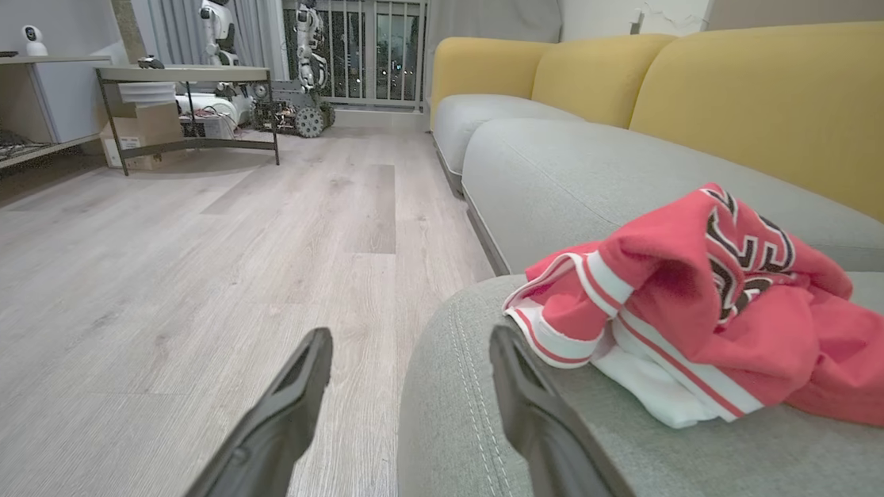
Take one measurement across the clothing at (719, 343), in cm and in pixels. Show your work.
True span ≈ 12.5 cm
Edge pixels: (677, 427), (779, 227)
Span in the image = sqrt((779 - 677)^2 + (427 - 227)^2) = 225 px
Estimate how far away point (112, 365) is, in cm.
77.0
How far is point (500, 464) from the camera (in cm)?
22.1
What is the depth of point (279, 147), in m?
2.627
